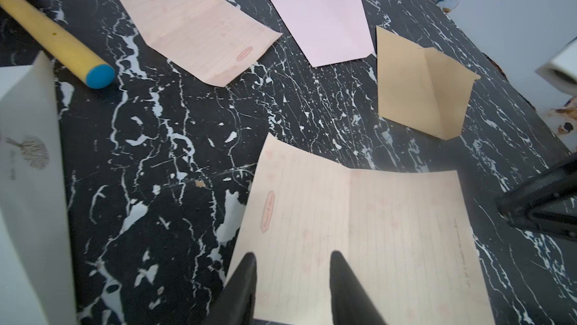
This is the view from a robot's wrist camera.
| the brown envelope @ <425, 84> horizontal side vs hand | Right. |
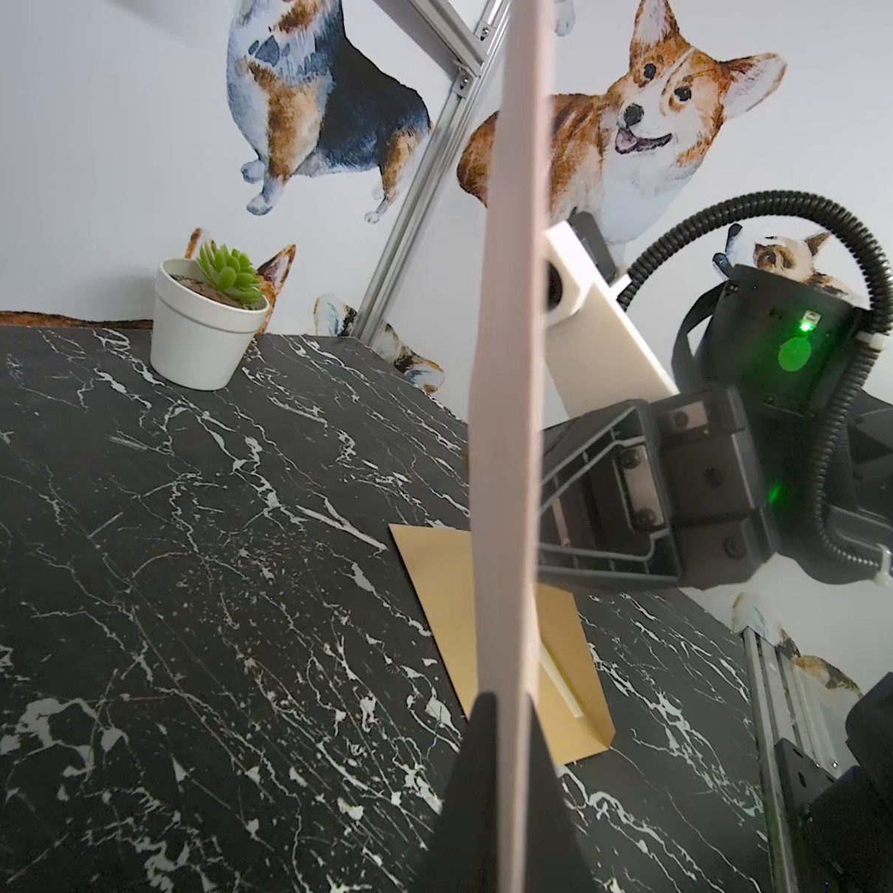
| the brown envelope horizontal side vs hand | Left. |
